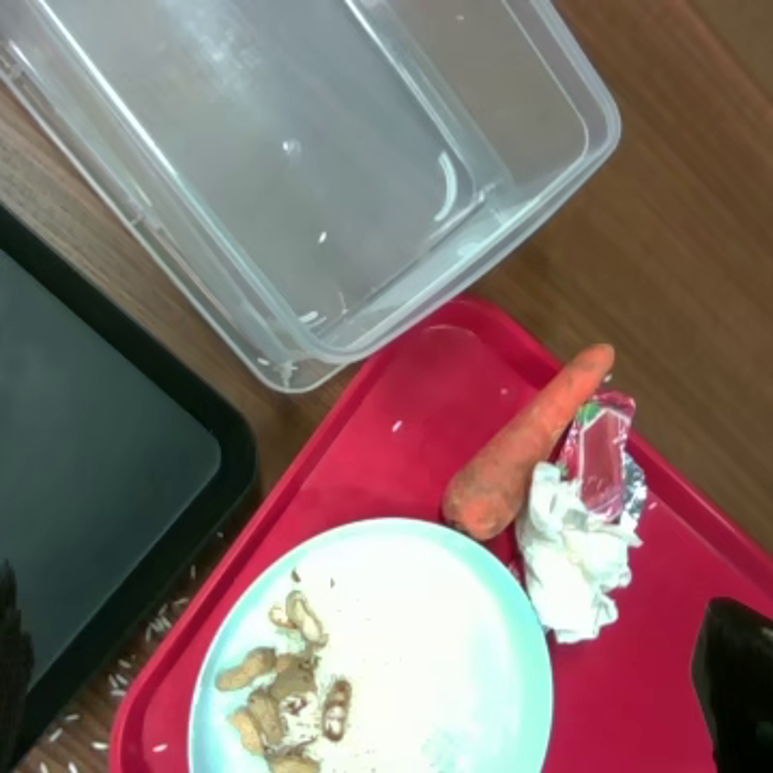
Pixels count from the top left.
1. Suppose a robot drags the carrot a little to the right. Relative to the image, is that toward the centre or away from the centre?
Away from the centre.
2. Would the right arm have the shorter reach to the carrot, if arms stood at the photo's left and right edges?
Yes.
